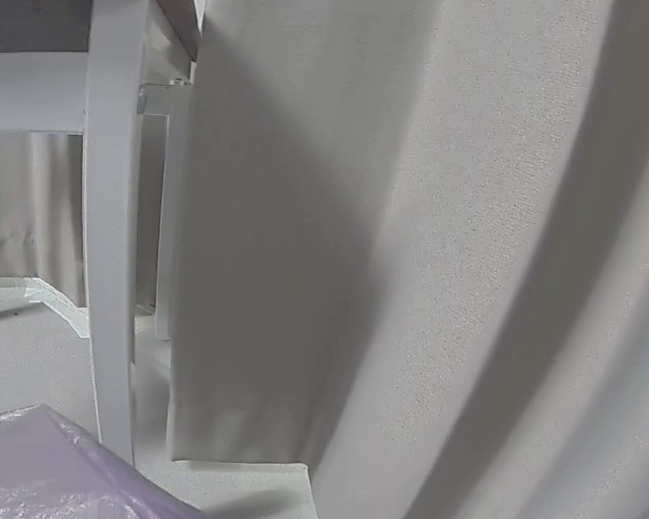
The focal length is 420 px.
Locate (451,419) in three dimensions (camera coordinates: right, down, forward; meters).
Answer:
(0.086, 0.103, 0.259)

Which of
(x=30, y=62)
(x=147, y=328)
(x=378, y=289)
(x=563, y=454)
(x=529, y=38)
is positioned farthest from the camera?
(x=147, y=328)

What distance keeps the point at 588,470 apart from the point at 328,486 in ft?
0.765

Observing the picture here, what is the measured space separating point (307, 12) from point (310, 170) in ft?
0.362

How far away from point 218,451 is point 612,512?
0.355 meters

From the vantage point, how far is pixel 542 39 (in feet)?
0.681

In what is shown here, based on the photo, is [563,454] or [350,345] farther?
[350,345]

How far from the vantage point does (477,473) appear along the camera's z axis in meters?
0.306

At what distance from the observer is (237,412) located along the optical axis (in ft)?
1.249

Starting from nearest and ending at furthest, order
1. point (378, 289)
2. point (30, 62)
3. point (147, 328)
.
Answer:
point (30, 62)
point (378, 289)
point (147, 328)

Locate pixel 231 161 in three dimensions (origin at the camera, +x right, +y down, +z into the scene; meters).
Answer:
(-0.066, -0.071, 0.297)

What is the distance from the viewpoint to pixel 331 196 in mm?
322

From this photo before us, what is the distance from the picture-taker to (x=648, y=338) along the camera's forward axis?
0.207 metres

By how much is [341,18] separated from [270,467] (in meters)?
0.434

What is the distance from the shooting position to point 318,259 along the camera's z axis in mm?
339

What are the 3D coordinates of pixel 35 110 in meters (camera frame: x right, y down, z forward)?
(-0.134, -0.077, 0.170)

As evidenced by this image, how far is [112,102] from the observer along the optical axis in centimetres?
17.7

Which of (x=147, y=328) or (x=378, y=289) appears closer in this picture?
(x=378, y=289)

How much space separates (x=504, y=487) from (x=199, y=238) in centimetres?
33.1

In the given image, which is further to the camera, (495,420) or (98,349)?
(495,420)

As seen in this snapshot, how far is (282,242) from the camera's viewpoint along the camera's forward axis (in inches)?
12.93

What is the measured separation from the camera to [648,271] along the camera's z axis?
8.87 inches

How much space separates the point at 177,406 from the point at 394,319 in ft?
0.716
